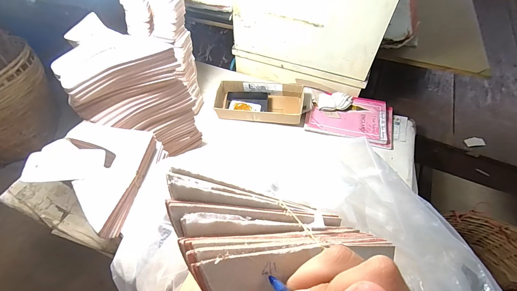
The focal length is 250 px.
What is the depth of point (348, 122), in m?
0.82
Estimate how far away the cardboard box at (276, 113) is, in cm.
82.5
